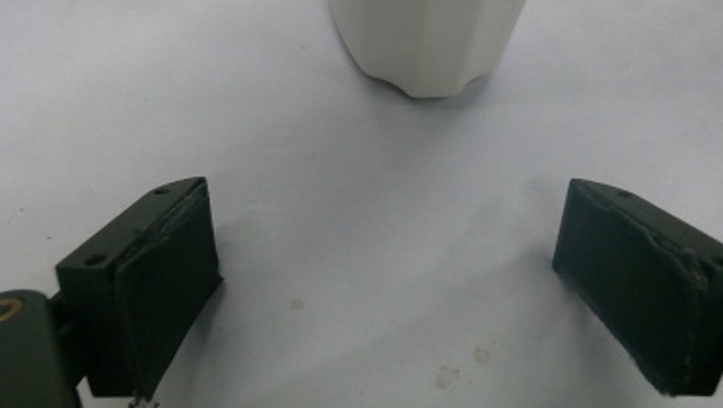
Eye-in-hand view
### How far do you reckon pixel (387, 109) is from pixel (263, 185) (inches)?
1.7 inches

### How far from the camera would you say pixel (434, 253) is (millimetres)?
104 millimetres

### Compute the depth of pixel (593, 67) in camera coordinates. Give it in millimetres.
133 millimetres

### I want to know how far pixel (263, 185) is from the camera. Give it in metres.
0.111 metres

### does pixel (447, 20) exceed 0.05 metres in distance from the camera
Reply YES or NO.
YES

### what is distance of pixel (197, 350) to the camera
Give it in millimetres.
92 millimetres

